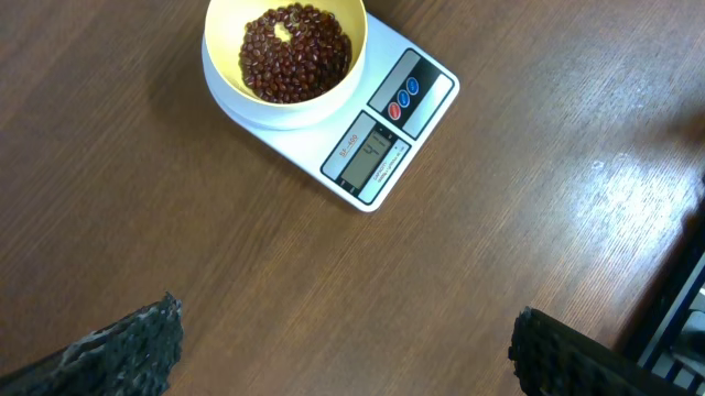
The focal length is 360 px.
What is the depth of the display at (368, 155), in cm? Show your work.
Real size: about 5.0 cm
Endpoints: (350, 182), (382, 136)
Apparent size = sqrt((382 - 350)^2 + (182 - 136)^2) = 56 px
Depth = focal length * real size / apparent size = 360 * 5.0 / 56 = 32.1 cm
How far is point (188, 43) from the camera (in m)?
0.349
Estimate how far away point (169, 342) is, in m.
0.089
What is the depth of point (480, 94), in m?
0.346
